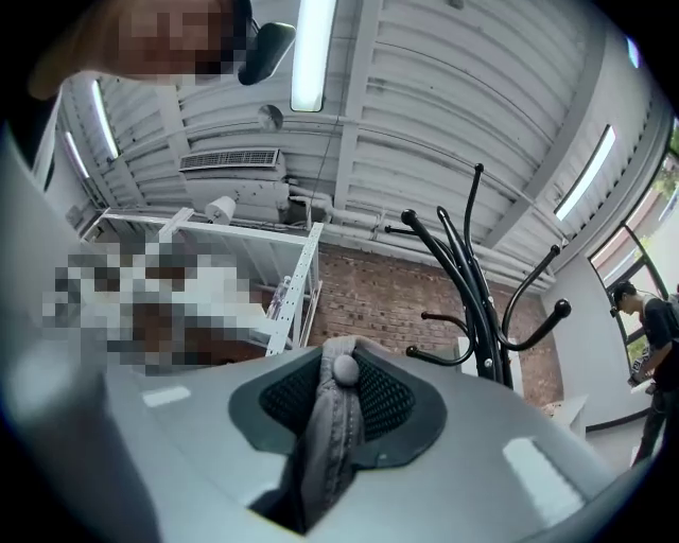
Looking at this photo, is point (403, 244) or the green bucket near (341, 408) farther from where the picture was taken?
no green bucket in this image
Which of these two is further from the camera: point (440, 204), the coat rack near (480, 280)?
point (440, 204)
